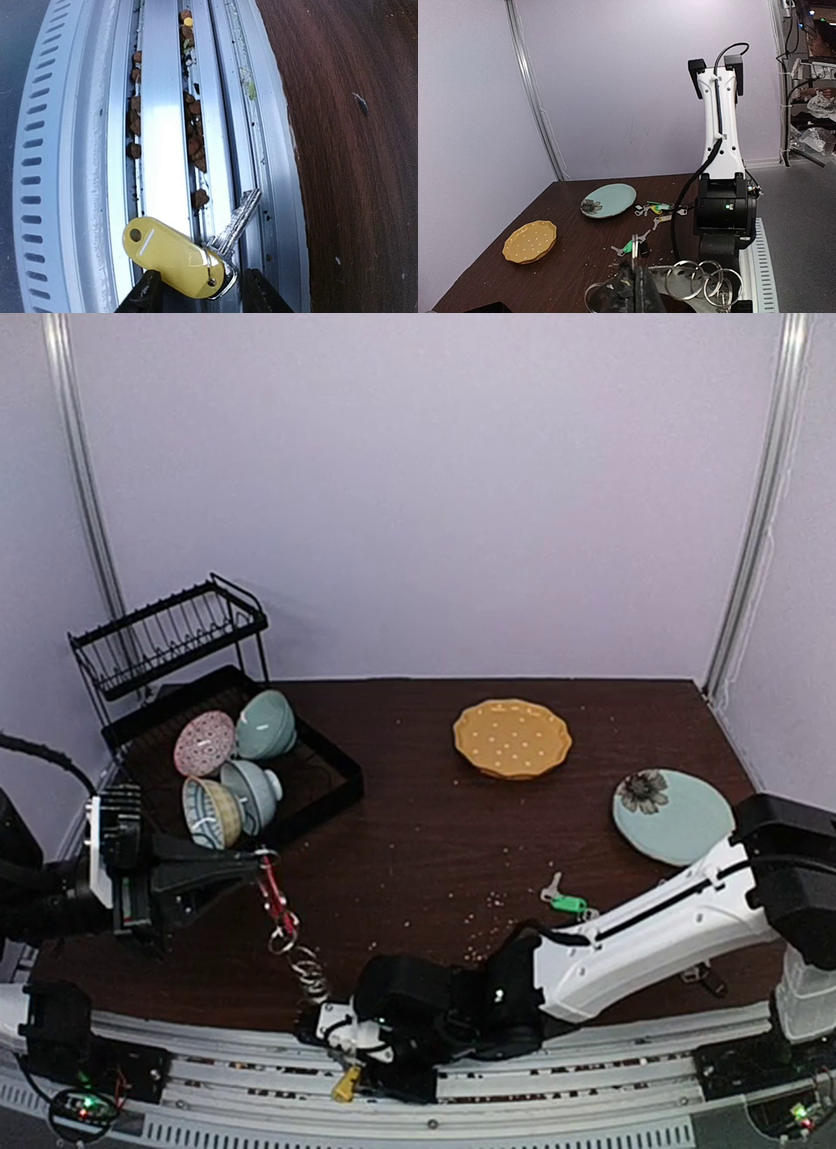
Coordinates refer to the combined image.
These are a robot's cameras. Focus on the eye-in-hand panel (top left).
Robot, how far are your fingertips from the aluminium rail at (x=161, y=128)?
7.1 cm
